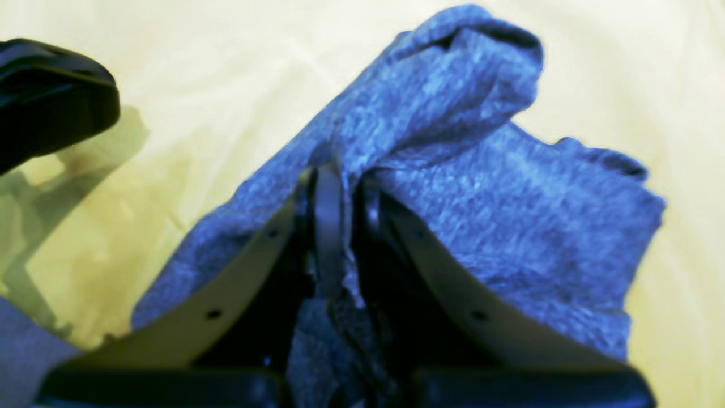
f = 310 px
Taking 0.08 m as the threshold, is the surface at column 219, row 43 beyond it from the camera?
Yes
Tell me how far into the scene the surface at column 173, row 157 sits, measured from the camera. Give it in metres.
0.148 m
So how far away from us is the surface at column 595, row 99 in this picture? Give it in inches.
6.8 in
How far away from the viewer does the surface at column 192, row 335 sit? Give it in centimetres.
5.3 cm
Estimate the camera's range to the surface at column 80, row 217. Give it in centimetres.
14.4 cm
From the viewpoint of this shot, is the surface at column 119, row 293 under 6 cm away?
No
